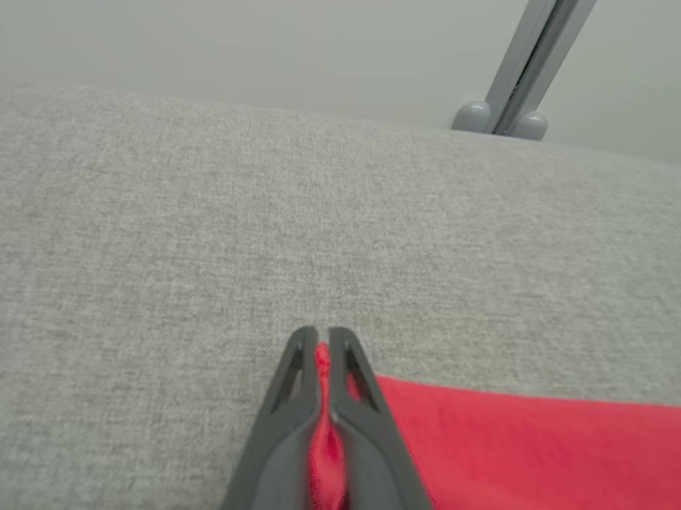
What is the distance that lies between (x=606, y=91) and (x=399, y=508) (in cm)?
62.3

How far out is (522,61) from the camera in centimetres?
53.4

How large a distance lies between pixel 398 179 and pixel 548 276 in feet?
0.22

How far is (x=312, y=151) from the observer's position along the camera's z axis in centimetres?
18.9

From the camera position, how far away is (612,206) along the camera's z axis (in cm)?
20.1

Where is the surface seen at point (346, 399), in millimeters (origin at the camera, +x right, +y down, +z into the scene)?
(1, 26, 79)

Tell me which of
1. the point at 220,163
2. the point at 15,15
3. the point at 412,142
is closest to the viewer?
the point at 220,163

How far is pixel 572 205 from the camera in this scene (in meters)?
0.20

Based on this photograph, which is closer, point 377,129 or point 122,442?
point 122,442

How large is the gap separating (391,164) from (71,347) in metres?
0.14

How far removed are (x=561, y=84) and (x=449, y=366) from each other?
537 millimetres

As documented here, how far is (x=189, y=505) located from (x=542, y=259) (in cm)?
13.3

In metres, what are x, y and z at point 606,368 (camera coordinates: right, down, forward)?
(0.075, 0.032, 0.125)

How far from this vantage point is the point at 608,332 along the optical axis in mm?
136

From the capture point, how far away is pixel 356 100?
0.55 meters

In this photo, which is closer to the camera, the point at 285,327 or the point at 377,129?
the point at 285,327

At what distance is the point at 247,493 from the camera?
0.202ft

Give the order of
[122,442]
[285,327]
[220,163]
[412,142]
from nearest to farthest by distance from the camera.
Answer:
[122,442] → [285,327] → [220,163] → [412,142]

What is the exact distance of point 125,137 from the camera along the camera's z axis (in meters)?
0.17

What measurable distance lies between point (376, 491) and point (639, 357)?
0.11 meters

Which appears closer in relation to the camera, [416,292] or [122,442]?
[122,442]

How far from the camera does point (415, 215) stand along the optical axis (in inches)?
6.54

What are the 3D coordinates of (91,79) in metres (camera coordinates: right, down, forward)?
(-0.265, -0.187, 0.503)
